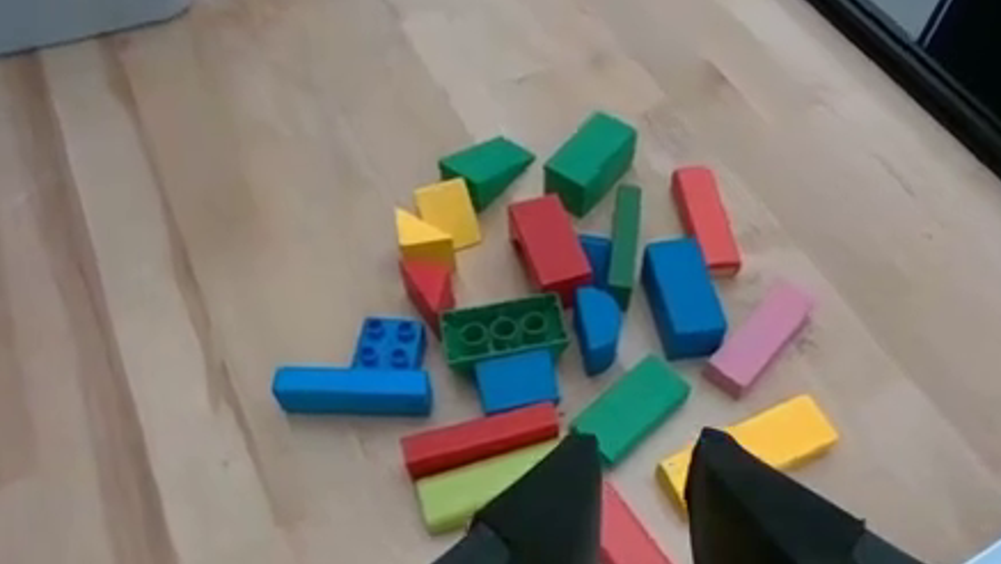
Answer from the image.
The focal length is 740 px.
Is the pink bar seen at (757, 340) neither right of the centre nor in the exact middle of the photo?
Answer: no
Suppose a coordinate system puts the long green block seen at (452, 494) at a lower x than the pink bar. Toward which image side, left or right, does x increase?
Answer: right
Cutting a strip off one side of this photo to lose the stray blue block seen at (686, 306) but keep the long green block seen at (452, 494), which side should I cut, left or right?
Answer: right
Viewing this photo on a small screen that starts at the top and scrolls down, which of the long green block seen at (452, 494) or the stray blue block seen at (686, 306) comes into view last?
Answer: the long green block
